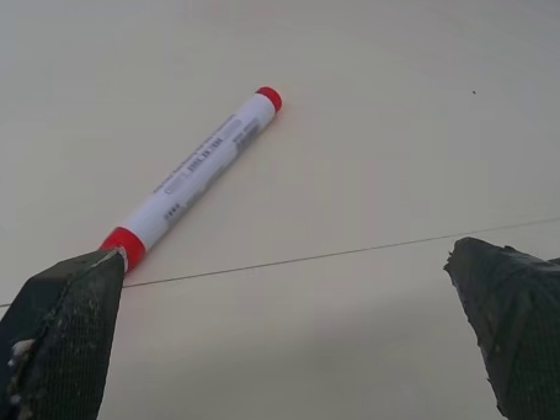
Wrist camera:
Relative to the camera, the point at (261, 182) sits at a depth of 230 mm.
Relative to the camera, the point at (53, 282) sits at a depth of 73 mm.
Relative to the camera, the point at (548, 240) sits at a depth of 217 mm.
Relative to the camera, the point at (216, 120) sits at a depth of 256 mm.
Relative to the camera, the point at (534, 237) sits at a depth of 218 mm.
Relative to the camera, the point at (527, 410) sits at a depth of 76 mm.
